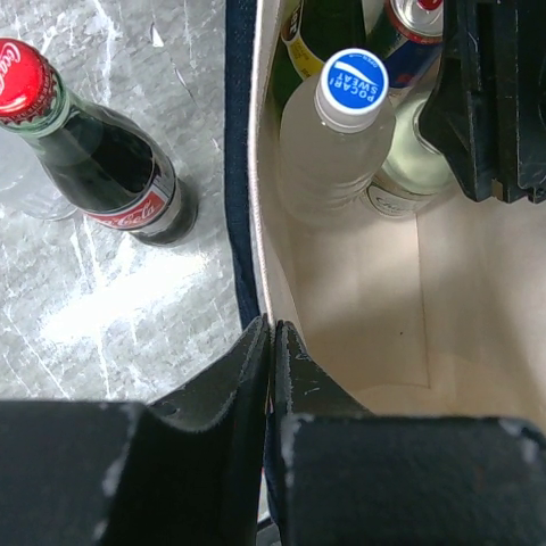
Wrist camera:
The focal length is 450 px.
> i need the depth for the white Pocari bottle seen at <337, 124>
Options: 0.20 m | 0.32 m | 0.08 m | 0.13 m
0.20 m
> Tell me how much farther the gripper must advance to line up with the red cap seen at <6, 74>.
Options: 0.19 m | 0.35 m | 0.11 m | 0.06 m
0.06 m
> Determine the left-right offset of the Coca-Cola bottle seen at <105, 164> from the fingertips.
Options: right 0.08 m | left 0.08 m
left 0.08 m
